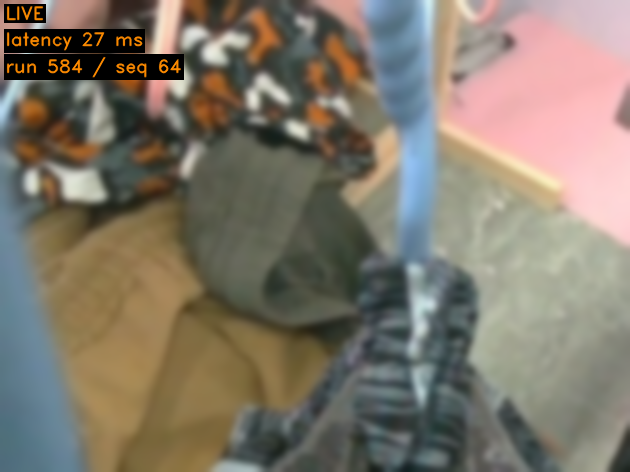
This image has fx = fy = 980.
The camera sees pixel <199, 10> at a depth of 79.3cm.
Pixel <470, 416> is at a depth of 11.7cm.
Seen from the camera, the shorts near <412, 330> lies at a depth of 12.4cm.
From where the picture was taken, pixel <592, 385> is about 68.3cm away.
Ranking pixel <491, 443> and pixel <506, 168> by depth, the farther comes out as pixel <506, 168>.
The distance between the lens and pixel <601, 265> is 76.7cm.
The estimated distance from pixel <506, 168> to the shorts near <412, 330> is 71.4cm.
